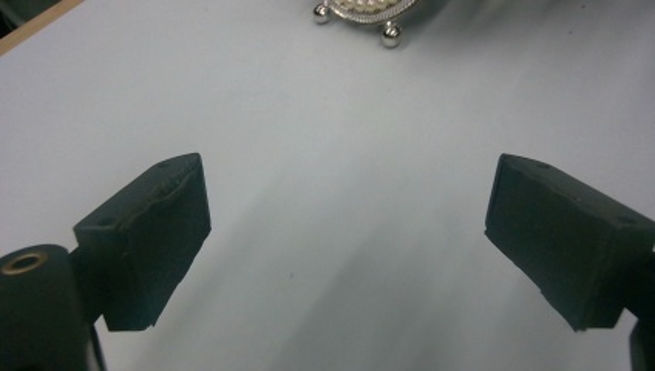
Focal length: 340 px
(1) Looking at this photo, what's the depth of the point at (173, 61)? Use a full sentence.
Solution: The distance between the lens and the point at (173, 61) is 240 mm.
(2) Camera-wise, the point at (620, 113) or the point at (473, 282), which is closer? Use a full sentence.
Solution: Depth-wise, of the point at (620, 113) and the point at (473, 282), the nearer is the point at (473, 282).
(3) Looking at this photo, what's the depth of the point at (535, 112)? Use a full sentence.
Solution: From where the picture was taken, the point at (535, 112) is about 159 mm away.
